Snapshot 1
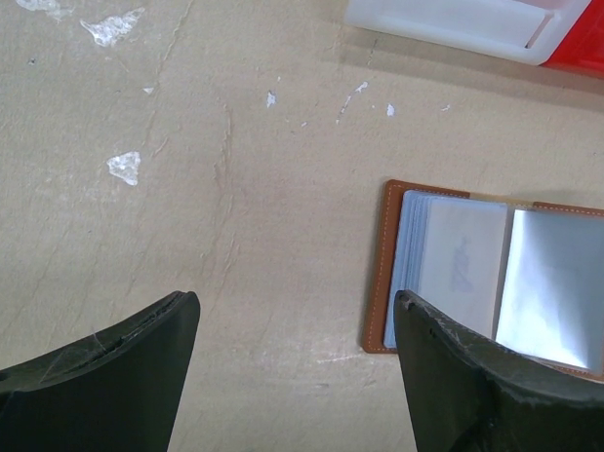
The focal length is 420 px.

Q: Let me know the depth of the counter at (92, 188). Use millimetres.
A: 218 millimeters
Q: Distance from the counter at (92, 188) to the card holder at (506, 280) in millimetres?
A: 244 millimeters
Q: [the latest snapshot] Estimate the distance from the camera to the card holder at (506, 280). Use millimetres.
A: 255 millimeters
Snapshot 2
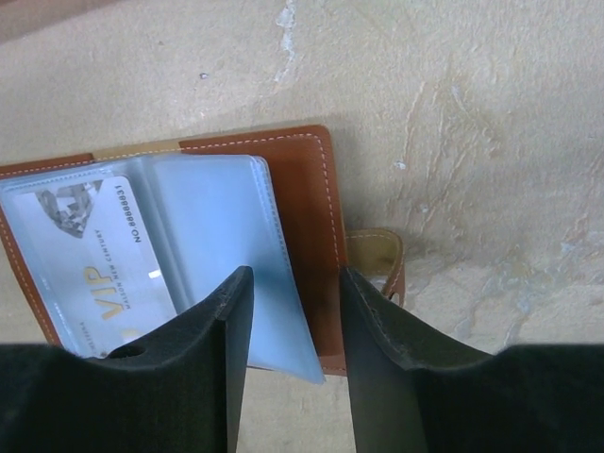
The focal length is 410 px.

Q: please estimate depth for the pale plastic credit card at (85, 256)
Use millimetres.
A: 173 millimeters
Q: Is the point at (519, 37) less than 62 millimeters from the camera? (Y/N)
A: N
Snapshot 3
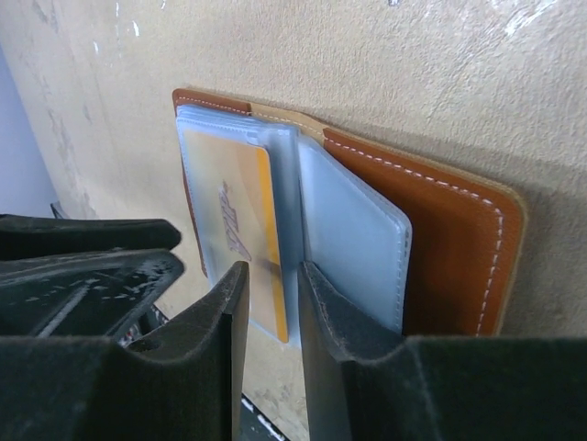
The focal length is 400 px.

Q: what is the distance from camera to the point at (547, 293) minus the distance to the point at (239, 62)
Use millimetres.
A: -54 millimeters
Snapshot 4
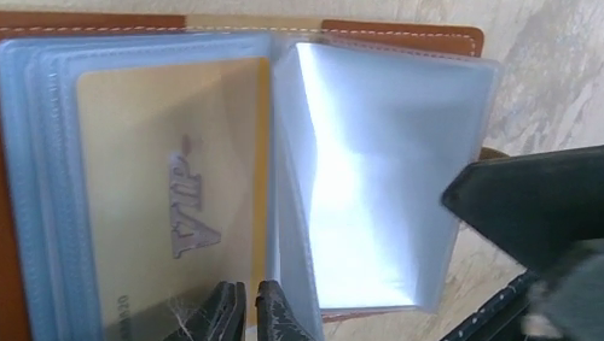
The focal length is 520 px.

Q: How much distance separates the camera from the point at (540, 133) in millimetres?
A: 311 millimeters
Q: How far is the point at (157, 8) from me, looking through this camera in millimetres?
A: 129 millimeters
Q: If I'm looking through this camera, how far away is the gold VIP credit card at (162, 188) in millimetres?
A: 137 millimeters
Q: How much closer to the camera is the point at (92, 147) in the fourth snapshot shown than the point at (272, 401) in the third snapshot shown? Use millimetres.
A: 114 millimeters
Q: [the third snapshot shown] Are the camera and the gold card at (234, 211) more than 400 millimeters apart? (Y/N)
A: N
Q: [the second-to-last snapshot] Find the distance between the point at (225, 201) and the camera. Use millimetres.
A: 162 millimeters
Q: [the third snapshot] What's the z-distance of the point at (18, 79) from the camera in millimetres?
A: 507 millimeters
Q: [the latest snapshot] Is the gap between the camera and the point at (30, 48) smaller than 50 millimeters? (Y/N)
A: N
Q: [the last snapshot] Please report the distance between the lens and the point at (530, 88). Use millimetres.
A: 286 millimeters
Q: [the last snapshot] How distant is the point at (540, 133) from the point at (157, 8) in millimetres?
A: 253 millimeters
